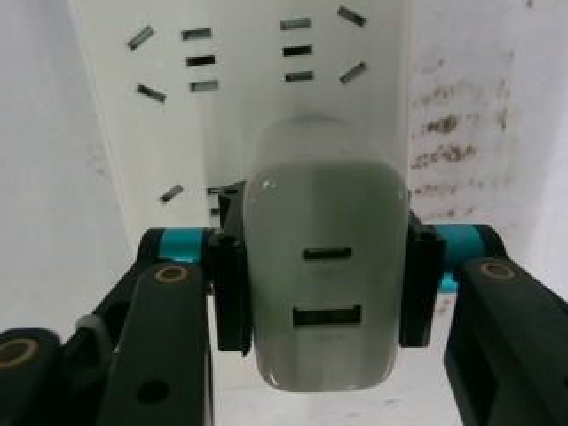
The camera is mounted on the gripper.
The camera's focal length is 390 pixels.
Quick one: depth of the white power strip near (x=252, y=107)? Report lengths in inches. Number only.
4.0
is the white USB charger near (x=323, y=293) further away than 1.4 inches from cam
Yes.
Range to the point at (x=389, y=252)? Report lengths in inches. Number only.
3.1
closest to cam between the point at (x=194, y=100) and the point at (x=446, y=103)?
point at (x=194, y=100)
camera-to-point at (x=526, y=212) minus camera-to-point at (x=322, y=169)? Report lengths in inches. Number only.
3.1
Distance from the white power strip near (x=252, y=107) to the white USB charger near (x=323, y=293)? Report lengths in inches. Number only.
2.1
